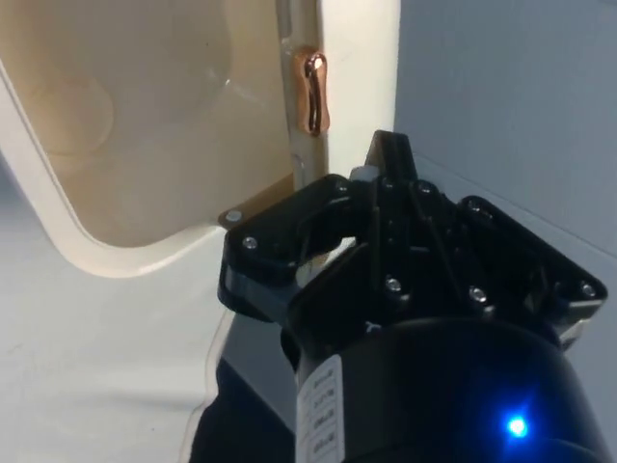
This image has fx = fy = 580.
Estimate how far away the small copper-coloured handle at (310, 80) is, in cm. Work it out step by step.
True span ≈ 4.2 cm
Edges: (309, 47), (314, 135)
Apparent span = √((314 - 309)² + (135 - 47)²) = 88 px
Depth = focal length · true span / apparent span = 580 · 4.2 / 88 = 27.7 cm
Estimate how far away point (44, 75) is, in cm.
45.6
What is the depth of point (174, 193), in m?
0.483
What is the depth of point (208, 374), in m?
0.782
